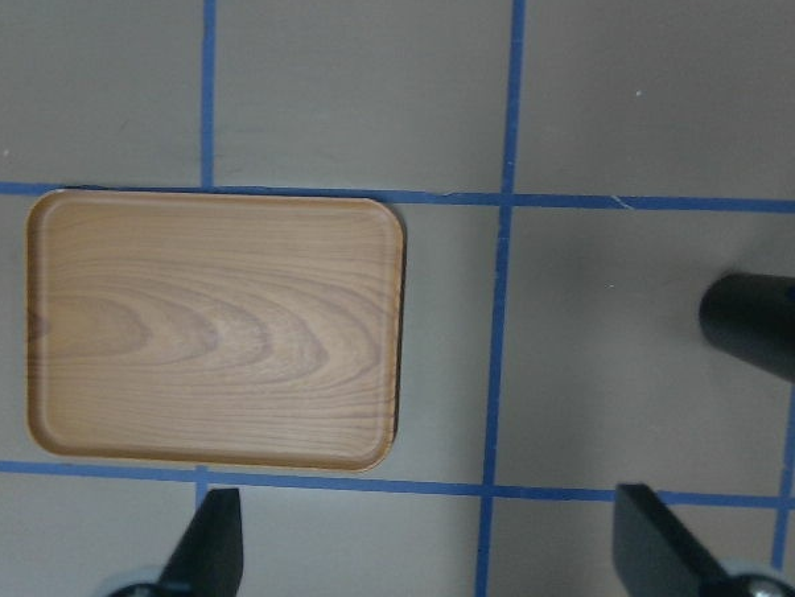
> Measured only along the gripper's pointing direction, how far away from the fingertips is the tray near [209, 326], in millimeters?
352 millimeters
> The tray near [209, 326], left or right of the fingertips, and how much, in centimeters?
Left by 15.5 centimeters
